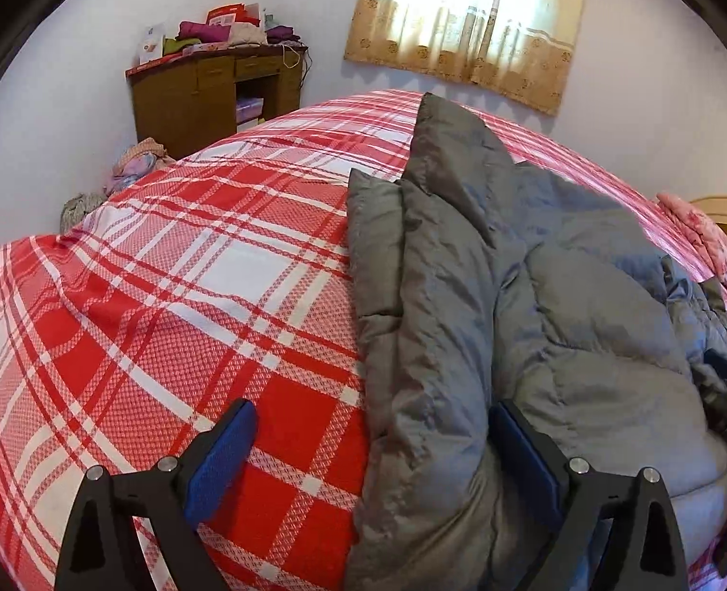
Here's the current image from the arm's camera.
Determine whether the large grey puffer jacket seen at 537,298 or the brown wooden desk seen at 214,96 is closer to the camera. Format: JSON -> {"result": "large grey puffer jacket"}
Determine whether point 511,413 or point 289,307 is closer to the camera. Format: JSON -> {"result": "point 511,413"}
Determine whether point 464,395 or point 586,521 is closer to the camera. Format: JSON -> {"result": "point 586,521"}
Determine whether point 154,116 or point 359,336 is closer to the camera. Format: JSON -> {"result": "point 359,336"}
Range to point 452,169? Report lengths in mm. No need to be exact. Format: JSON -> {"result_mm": 143}
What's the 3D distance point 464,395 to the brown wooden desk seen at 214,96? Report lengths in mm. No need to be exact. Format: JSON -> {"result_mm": 1632}
